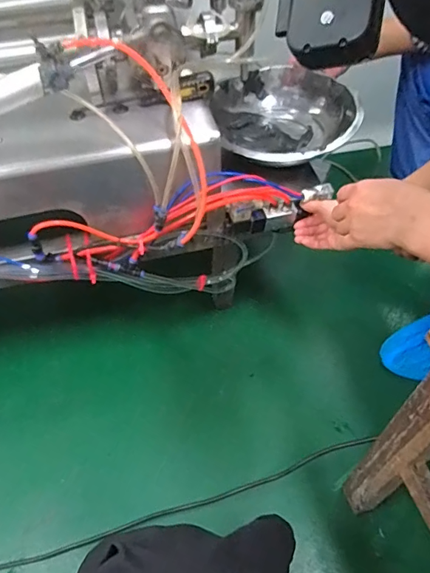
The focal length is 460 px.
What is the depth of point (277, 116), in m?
0.73
